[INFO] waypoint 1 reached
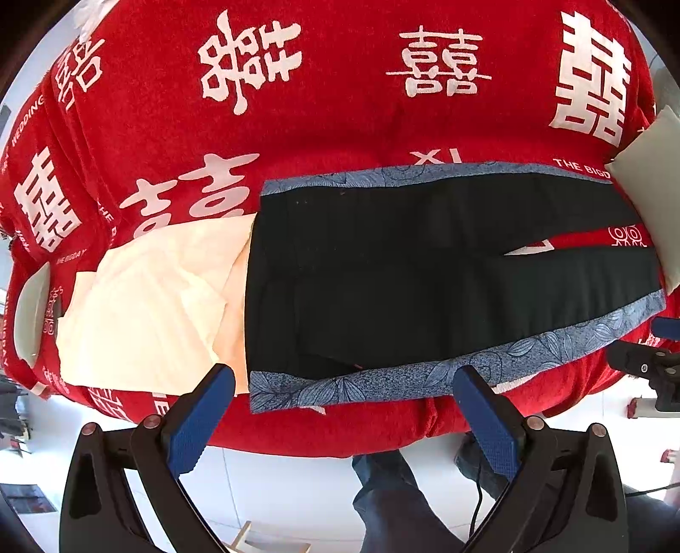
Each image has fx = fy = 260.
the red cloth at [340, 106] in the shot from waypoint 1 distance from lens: 0.369 m
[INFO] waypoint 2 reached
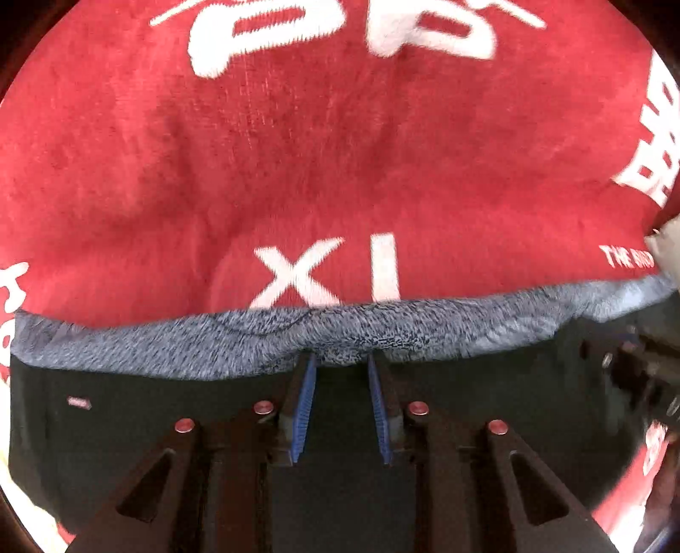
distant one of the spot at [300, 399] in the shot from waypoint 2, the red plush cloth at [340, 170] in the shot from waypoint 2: the red plush cloth at [340, 170] in the shot from waypoint 2
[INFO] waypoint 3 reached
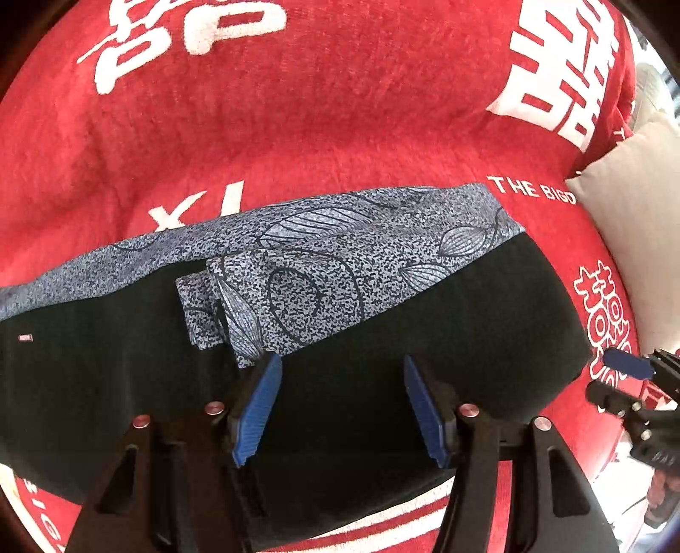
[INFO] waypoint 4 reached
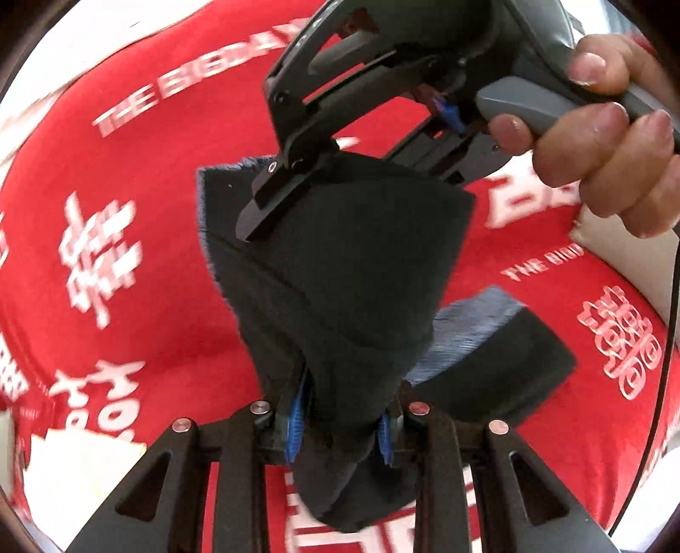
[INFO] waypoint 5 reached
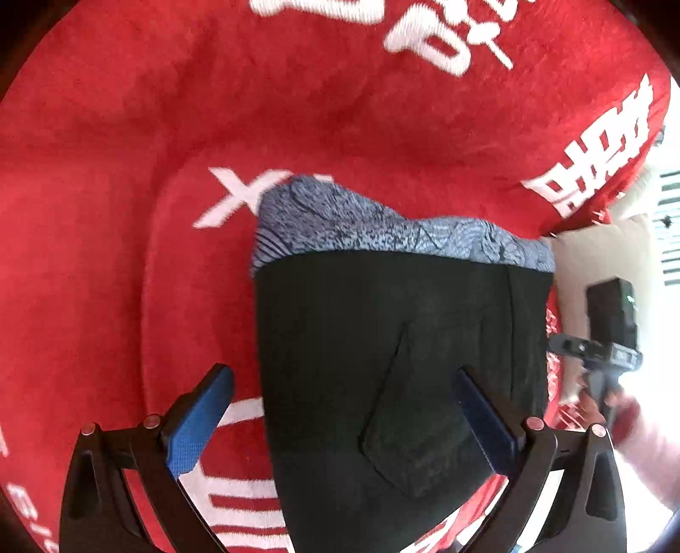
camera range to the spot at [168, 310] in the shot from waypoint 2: 0.141 m
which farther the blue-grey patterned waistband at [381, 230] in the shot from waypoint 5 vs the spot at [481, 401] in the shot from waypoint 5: the blue-grey patterned waistband at [381, 230] in the shot from waypoint 5
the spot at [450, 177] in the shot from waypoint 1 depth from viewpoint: 0.377 m
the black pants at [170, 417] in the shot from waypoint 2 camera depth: 0.110 m
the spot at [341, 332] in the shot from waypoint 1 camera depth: 0.294 m
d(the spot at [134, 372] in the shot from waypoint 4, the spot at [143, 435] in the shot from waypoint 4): 0.129 m
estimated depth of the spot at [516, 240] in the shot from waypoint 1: 0.313 m
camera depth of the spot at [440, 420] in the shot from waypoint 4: 0.068 m
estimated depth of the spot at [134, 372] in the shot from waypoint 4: 0.357 m
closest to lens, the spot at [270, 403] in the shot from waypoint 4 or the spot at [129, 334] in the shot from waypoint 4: the spot at [270, 403] in the shot from waypoint 4
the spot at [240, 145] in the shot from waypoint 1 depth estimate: 0.413 m
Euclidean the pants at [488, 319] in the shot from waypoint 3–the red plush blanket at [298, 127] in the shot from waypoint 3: 0.196 m
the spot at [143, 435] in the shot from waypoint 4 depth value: 0.282 m
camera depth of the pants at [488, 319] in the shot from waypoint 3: 0.124 m
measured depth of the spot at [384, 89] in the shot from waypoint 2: 0.078 m
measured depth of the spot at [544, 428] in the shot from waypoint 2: 0.093 m
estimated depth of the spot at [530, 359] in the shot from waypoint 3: 0.113 m
